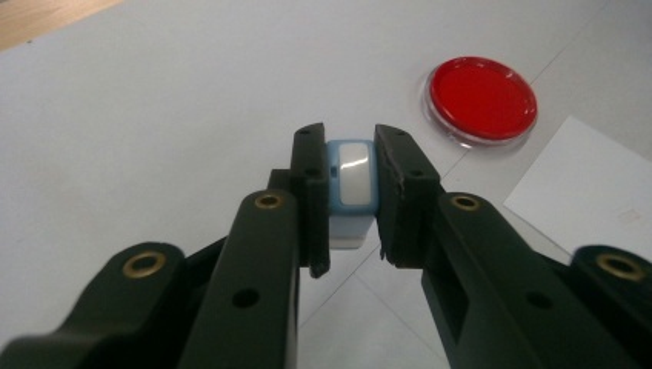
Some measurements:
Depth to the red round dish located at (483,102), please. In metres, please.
Looks like 0.233 metres.
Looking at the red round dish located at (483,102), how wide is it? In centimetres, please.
The red round dish located at (483,102): about 7.6 centimetres.
